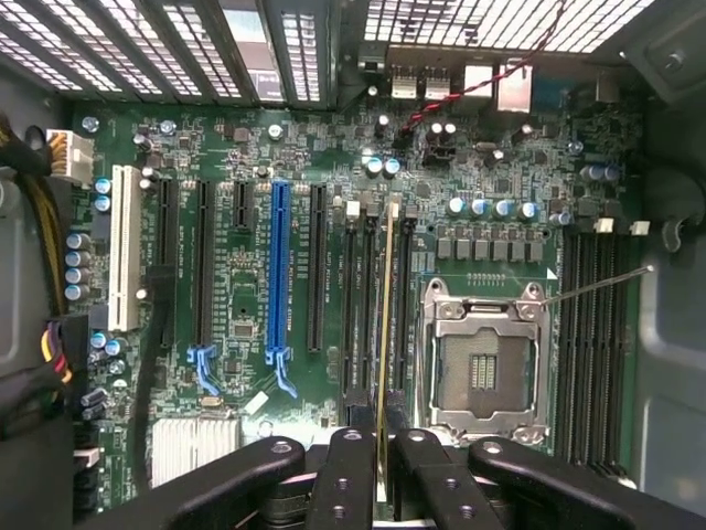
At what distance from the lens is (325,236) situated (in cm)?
24.1

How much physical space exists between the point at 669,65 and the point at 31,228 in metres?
0.308

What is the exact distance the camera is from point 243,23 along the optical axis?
0.518 ft

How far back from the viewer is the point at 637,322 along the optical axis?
0.828 feet

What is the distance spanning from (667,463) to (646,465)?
16 millimetres

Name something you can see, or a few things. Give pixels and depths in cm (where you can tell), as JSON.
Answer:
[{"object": "ram", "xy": [384, 331]}, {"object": "processor socket", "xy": [487, 364], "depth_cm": 24.5}]

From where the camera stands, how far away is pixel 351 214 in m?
0.224

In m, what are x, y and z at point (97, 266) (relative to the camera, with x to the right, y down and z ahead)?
(-0.140, -0.002, 0.237)

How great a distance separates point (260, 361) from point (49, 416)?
0.103 metres

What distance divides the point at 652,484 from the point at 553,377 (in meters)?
0.078

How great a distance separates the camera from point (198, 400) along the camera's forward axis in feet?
0.789

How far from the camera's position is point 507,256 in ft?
0.801

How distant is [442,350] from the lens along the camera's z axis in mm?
244

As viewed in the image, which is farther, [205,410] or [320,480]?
[205,410]

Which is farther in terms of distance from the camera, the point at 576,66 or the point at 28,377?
the point at 576,66

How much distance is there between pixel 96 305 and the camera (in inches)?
9.24

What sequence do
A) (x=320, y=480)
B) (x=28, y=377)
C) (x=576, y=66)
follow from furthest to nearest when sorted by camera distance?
(x=576, y=66)
(x=28, y=377)
(x=320, y=480)

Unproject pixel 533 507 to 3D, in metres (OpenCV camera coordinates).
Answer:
(0.039, 0.051, 0.092)
